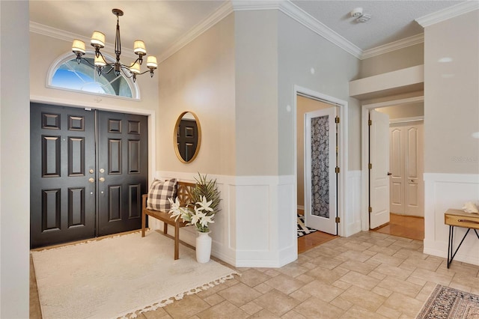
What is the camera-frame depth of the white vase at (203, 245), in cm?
298.4
